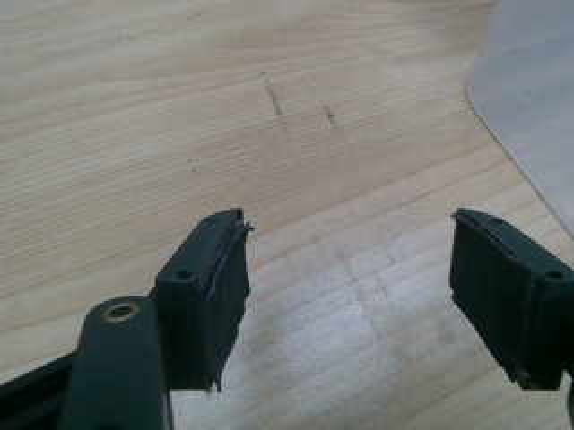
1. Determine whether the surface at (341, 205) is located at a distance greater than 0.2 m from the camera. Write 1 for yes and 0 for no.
0
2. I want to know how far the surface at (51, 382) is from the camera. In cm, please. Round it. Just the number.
6
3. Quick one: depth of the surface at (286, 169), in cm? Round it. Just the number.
16
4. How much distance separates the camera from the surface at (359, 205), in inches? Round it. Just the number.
6
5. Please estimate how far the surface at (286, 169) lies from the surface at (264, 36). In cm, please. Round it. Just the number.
8
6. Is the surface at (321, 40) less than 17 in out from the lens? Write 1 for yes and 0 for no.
1
